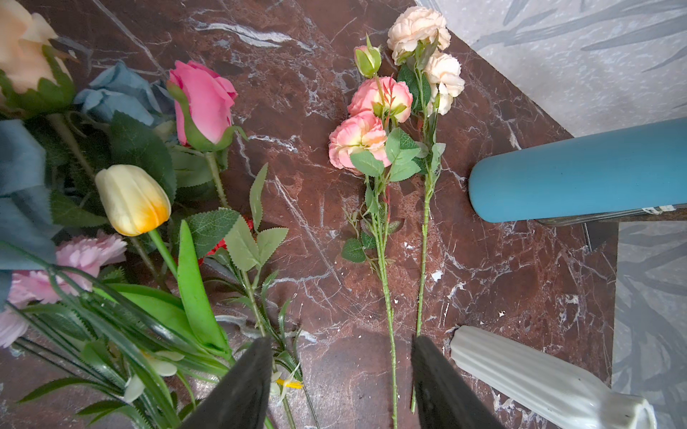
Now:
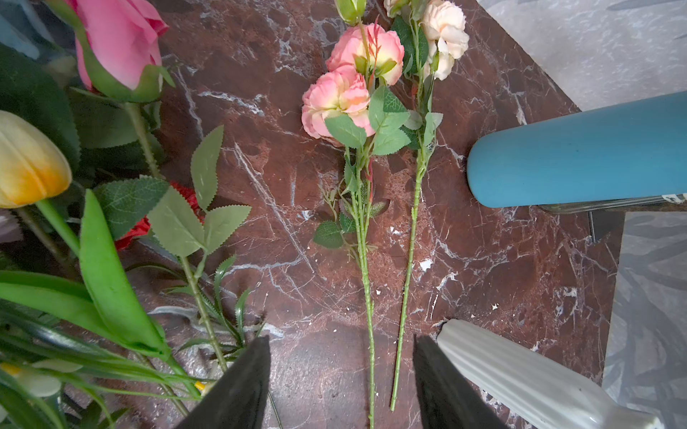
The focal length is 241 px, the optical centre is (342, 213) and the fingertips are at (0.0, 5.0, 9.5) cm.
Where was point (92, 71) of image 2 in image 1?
[189, 132]
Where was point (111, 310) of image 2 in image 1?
[194, 315]
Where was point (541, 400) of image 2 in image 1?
[546, 391]
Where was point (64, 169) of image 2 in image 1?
[168, 205]
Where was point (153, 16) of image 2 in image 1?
[231, 89]
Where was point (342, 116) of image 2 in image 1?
[364, 152]
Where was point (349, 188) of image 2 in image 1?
[369, 210]
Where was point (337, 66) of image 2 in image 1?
[358, 112]
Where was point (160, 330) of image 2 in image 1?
[224, 333]
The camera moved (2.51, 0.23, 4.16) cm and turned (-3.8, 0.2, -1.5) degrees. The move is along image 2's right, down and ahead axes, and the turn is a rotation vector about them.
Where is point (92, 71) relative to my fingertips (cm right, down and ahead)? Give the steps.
Match in image 1: (189, 132)
Lens distortion: small
Without the rotation = (189, 132) rotated by (3.8, -0.2, 1.5) degrees = (186, 109)
Parallax in x = 186 − 92 = 94 px
Pixels from centre = 186 − 342 = -156 px
Depth = (focal length × move right − pixels from centre × move ahead) ÷ parallax = (241 × 2.51 − (-156) × 4.16) ÷ 94 = (604.91 − (-648.96)) ÷ 94 = 1253.87 ÷ 94 = 13.3 cm
Right of the camera ≈ -13.8 cm
Down from the camera ≈ -7.4 cm
Offset = (right, down, depth) − fingertips = (-13.8, -7.4, 13.3) − (0.0, 5.0, 9.5) = (-13.8, -12.4, 3.8) cm
Would closing now pinch that exact spot? no
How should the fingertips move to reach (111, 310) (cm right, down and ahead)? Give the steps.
Match in image 1: (194, 315)
Lens distortion: small
Without the rotation = (194, 315) rotated by (3.8, -0.2, 1.5) degrees = (194, 293)
Parallax in x = 194 − 111 = 83 px
Pixels from centre = 194 − 342 = -148 px
Depth = (focal length × move right − pixels from centre × move ahead) ÷ parallax = (241 × 2.51 − (-148) × 4.16) ÷ 83 = (604.91 − (-615.68)) ÷ 83 = 1220.59 ÷ 83 = 14.7 cm
Right of the camera ≈ -14.2 cm
Down from the camera ≈ 5.6 cm
Offset = (right, down, depth) − fingertips = (-14.2, 5.6, 14.7) − (0.0, 5.0, 9.5) = (-14.2, 0.6, 5.2) cm
Would closing now pinch that exact spot? no
